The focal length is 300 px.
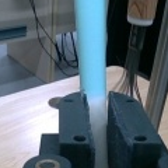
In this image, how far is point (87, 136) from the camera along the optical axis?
0.08m

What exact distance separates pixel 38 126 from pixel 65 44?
58.29 inches

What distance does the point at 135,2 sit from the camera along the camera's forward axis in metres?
0.21

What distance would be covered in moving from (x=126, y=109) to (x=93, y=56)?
0.02m

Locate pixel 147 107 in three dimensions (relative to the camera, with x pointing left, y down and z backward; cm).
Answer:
(-6.3, 2.3, -30.7)

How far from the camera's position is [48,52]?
6.054 ft

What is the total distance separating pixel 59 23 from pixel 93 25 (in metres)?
1.73

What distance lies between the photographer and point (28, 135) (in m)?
0.53

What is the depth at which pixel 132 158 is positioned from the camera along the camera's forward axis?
0.08m

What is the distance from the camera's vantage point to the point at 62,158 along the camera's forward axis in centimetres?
7.2

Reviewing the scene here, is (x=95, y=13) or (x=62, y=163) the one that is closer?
(x=62, y=163)

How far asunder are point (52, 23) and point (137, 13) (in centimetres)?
159.2

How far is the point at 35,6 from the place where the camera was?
165.9cm

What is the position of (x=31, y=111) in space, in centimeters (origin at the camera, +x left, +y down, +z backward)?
(10.6, 5.5, -60.2)

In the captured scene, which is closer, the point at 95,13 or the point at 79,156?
the point at 79,156

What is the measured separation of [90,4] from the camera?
0.324ft
